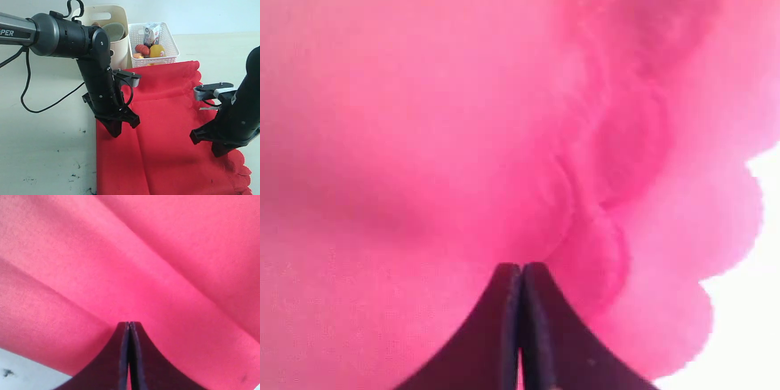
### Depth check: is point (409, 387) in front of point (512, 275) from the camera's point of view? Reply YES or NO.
YES

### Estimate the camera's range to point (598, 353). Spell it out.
eight centimetres

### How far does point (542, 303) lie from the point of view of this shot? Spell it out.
nine centimetres

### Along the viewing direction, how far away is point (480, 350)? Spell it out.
eight centimetres

